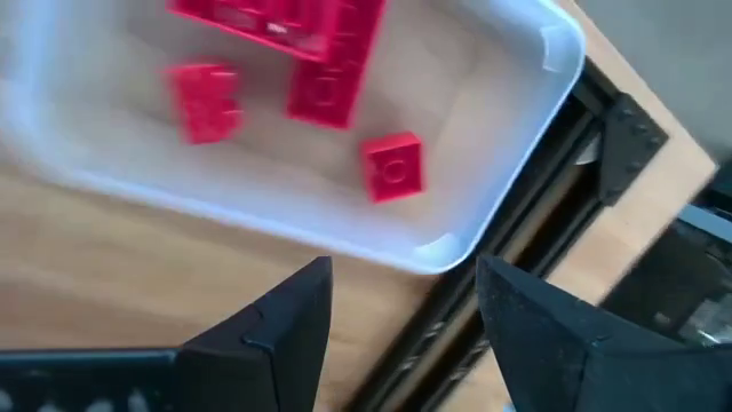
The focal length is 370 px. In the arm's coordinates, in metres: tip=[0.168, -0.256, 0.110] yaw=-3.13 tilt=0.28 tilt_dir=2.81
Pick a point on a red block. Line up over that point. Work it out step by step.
Red block: at (392, 152)
Where the gripper would land: (335, 147)
Gap right in the picture ≈ 0.028 m
Gap up in the picture ≈ 0.003 m
Picture right, in the arm's axes = (cos(yaw), sin(yaw)) = (cos(-3.13), sin(-3.13)) = (-1.000, -0.012)
Picture up, in the arm's axes = (-sin(yaw), cos(yaw)) = (0.012, -1.000)
Move = gap right * picture right + gap up * picture up = 0.028 * (-1.000, -0.012) + 0.003 * (0.012, -1.000) = (-0.028, -0.003) m
Goal = tip + move = (0.168, -0.256) + (-0.028, -0.003) = (0.140, -0.259) m
Length of the move = sqrt((-0.028)^2 + (-0.003)^2) = 0.028 m
Lined up already (within 0.02 m)? 0.028 >= 0.02, so no
